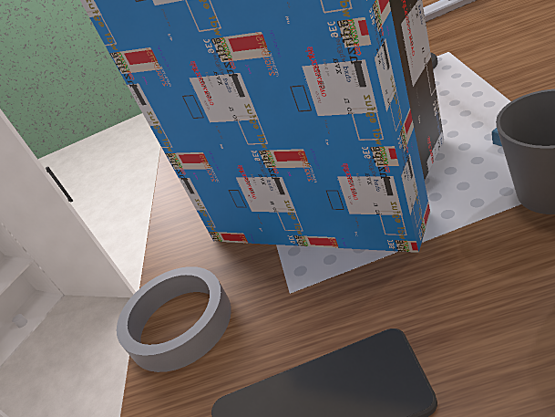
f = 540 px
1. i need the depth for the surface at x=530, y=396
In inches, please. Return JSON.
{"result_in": 13.2}
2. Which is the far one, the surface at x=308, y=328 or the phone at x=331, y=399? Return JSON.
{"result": "surface at x=308, y=328"}
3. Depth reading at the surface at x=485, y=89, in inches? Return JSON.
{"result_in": 24.4}
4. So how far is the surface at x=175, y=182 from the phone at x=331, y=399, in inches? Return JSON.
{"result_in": 15.3}
